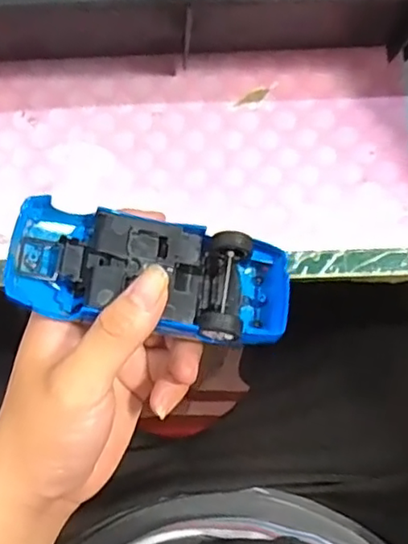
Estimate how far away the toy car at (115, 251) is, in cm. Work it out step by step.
Edge pixels: (8, 249), (289, 303)
Real span: about 13.6 cm
Span in the image = sqrt((289 - 8)^2 + (303 - 249)^2) = 286 px
Focal length: about 610 px
Depth = focal length * real span / span in the image = 610 * 13.6 / 286 = 29.0 cm
